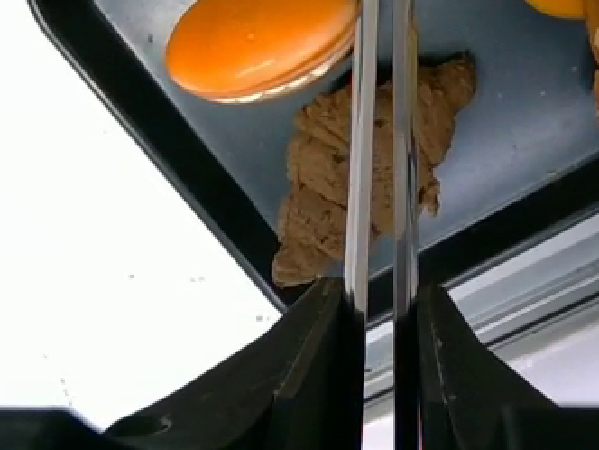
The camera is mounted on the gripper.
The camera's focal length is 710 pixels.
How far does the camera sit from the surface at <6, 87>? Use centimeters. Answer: About 37.3 cm
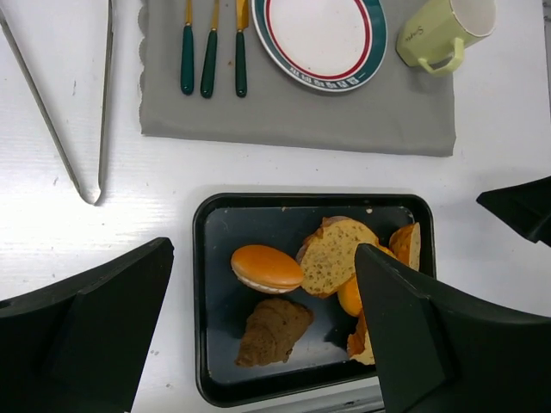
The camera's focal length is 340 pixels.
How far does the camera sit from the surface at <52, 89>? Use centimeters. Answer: About 35.2 cm
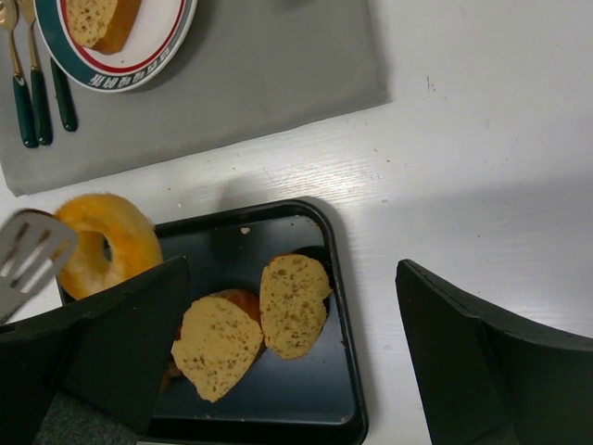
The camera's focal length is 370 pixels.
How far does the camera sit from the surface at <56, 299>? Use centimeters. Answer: About 45.8 cm
